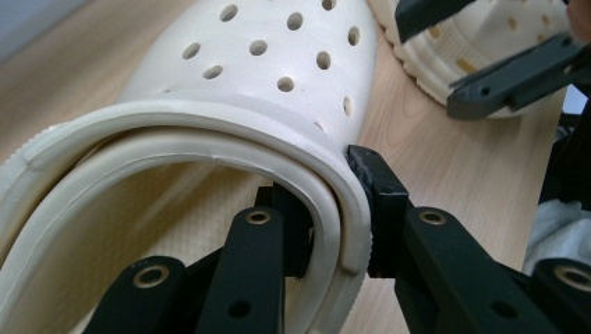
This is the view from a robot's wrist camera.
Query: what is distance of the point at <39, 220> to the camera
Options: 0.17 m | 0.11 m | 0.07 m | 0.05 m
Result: 0.07 m
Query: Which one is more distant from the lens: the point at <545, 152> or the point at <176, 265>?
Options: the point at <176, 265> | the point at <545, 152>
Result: the point at <545, 152>
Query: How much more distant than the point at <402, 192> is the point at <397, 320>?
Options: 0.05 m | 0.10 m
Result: 0.10 m
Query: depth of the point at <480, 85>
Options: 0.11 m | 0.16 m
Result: 0.11 m
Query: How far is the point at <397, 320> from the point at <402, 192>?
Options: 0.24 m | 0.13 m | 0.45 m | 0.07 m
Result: 0.13 m
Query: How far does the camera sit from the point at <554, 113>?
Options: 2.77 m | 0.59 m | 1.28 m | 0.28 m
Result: 0.28 m
